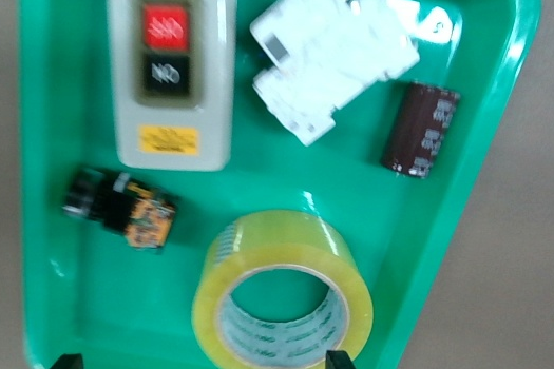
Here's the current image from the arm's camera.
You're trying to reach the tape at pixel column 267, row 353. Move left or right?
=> Right
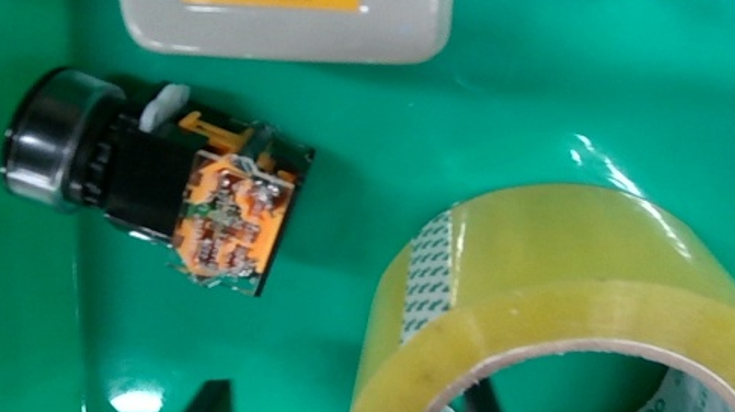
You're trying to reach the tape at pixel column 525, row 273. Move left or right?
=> Right
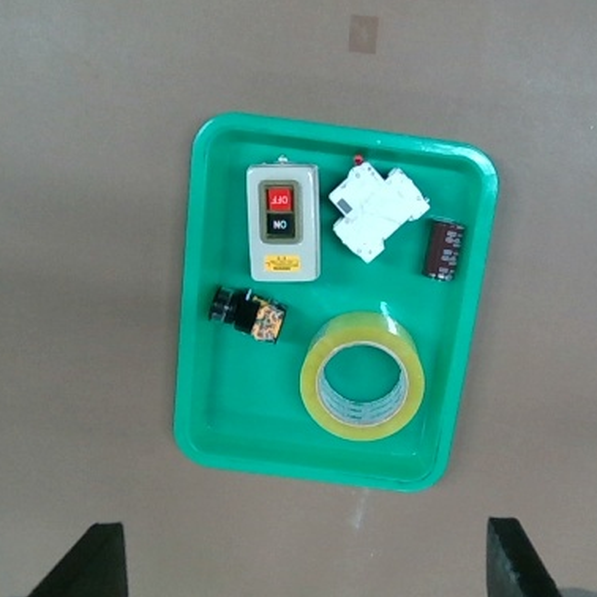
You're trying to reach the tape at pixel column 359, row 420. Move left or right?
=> Right
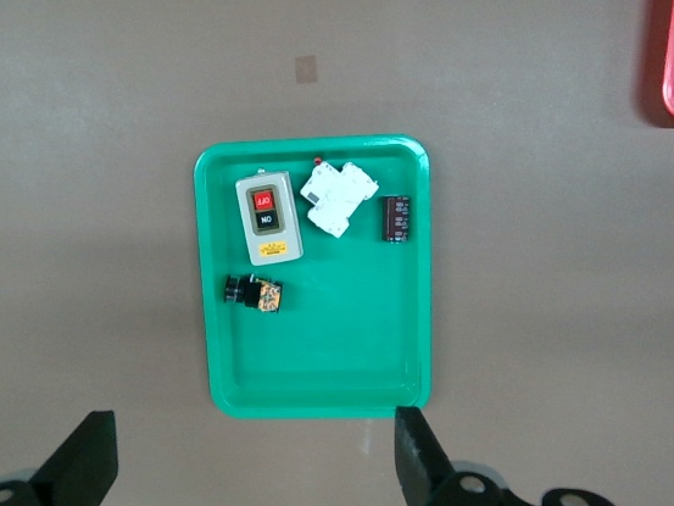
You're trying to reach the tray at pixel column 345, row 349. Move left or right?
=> Right
